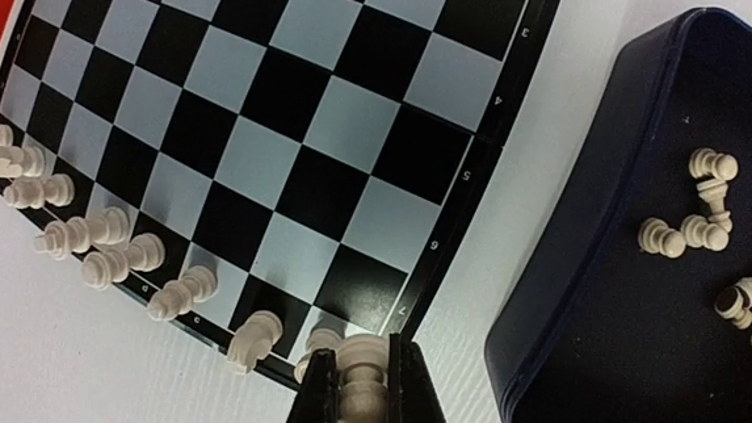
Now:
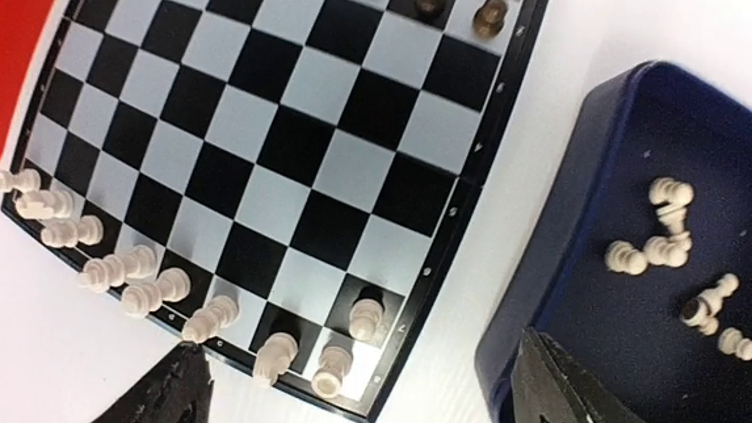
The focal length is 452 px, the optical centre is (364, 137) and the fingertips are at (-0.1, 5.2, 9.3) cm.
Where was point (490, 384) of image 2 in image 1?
[502, 383]
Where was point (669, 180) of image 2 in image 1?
[710, 151]
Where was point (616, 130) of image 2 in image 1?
[664, 83]
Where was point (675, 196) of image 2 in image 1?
[718, 169]
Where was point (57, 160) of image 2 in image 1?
[29, 114]
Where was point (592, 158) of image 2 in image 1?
[629, 119]
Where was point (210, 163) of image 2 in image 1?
[189, 114]
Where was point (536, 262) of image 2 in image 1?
[560, 238]
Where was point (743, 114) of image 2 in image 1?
out of view
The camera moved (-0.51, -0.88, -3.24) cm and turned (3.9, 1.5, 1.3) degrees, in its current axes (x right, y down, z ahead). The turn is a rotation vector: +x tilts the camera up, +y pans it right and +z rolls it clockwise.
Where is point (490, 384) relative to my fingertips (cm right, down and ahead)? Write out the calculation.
Match in image 1: (502, 383)
Lens distortion: too large to triangulate
Estimated depth: about 17.3 cm
Right of the camera: about 5.5 cm
Down from the camera: about 10.8 cm
From the fingertips = (right, down, depth) - fingertips = (5.5, 10.8, 17.3) - (-0.1, 5.2, 9.3) = (5.6, 5.6, 8.0) cm
Would the fingertips close on that exact spot? no
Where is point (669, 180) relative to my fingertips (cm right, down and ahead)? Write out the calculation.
Match in image 1: (710, 151)
Lens distortion: too large to triangulate
Estimated depth: about 20.7 cm
Right of the camera: about 16.6 cm
Down from the camera: about 2.3 cm
From the fingertips = (right, down, depth) - fingertips = (16.6, 2.3, 20.7) - (-0.1, 5.2, 9.3) = (16.7, -2.9, 11.4) cm
Would the fingertips close on that exact spot? no
